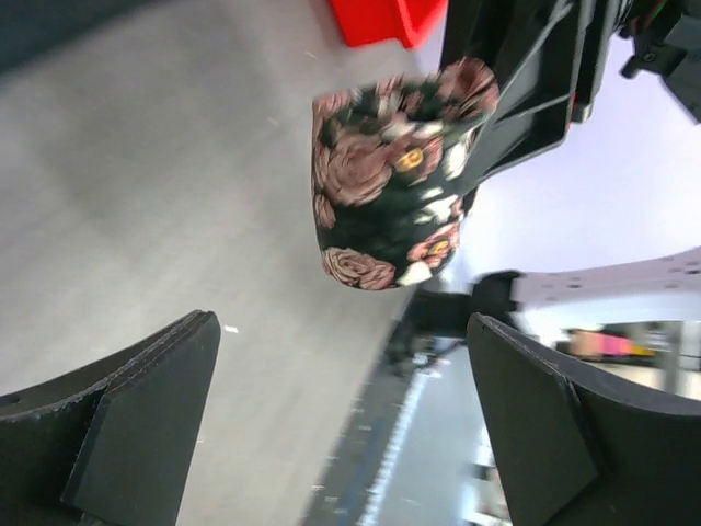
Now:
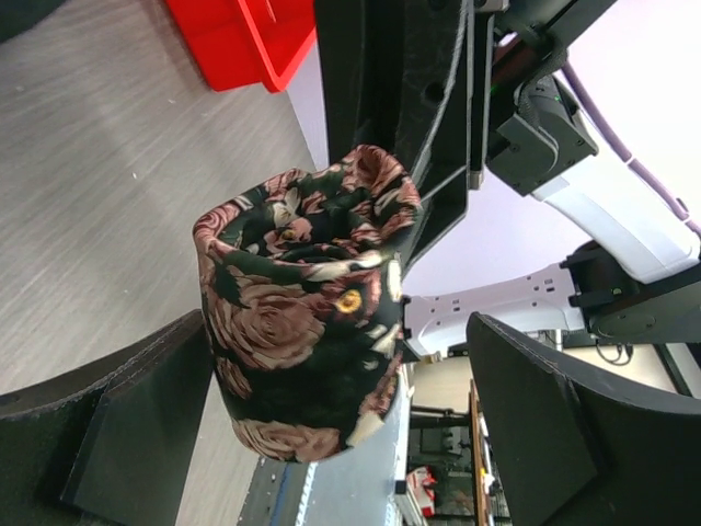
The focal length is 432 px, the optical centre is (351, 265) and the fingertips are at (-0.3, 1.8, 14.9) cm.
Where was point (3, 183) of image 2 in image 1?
[170, 115]
